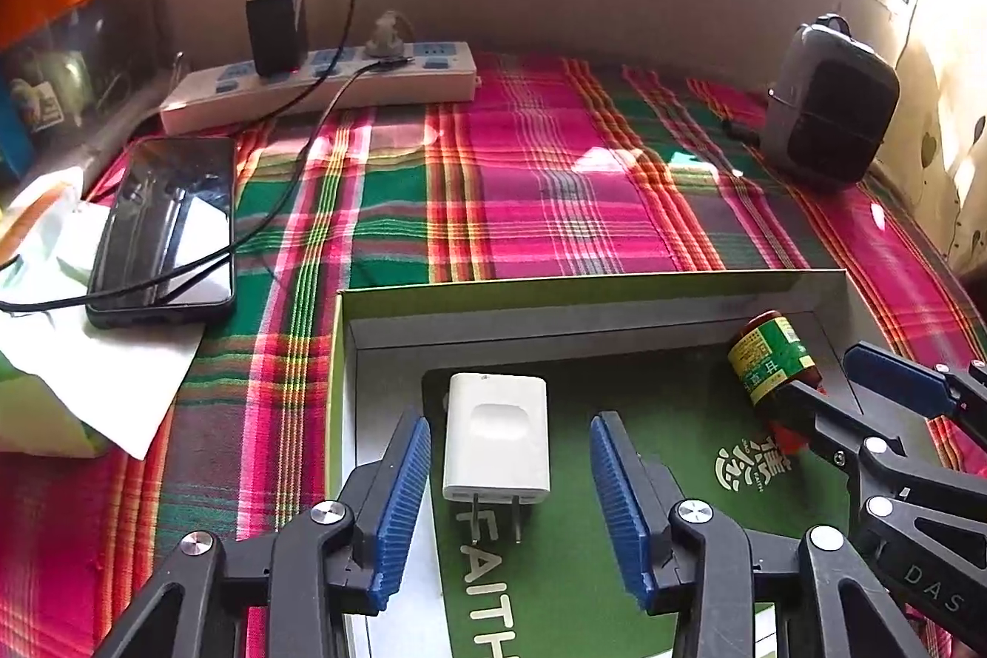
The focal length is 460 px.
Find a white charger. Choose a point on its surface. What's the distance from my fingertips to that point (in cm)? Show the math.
Where the fingertips would meet: pixel (505, 425), depth ≈ 13.1 cm
White charger: pixel (497, 417), depth ≈ 14.1 cm
Forward = object depth − fingertip depth = 14.1 − 13.1 = 1.0 cm
Right of the fingertips ≈ -0.2 cm
Down from the fingertips ≈ 0.0 cm
Total distance = √(forward² + right² + down²) = √(1.0² + (-0.2)² + 0.0²) = 1.0 cm
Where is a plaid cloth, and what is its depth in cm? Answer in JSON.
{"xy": [571, 166], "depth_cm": 27.5}
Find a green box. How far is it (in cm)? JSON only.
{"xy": [398, 346], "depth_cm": 17.3}
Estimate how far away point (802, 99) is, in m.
0.269
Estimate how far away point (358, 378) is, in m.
0.165
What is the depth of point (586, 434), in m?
0.162
